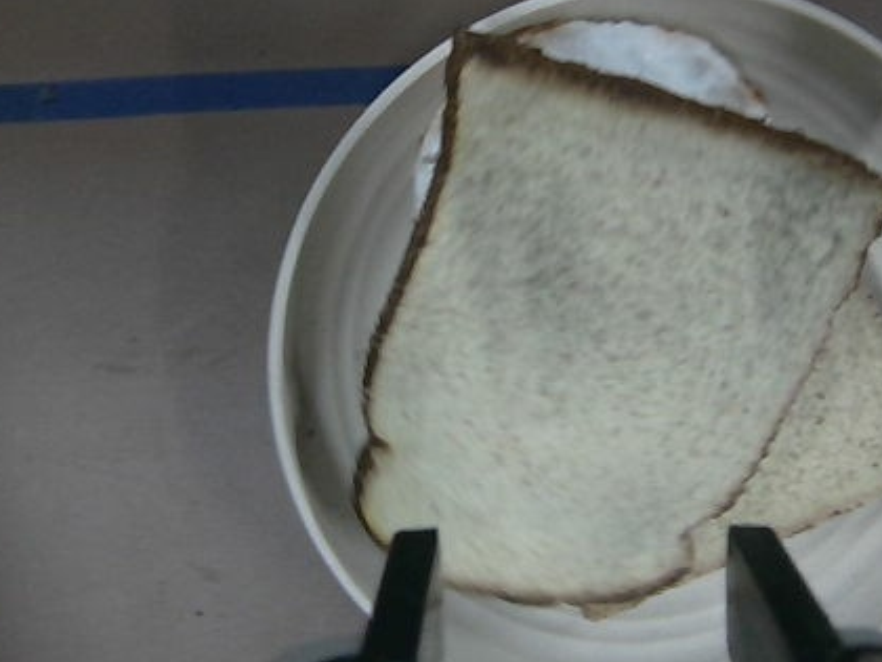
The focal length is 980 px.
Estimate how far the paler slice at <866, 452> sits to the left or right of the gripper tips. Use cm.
8.4 centimetres to the right
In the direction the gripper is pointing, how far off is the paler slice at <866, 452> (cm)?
10.3 centimetres
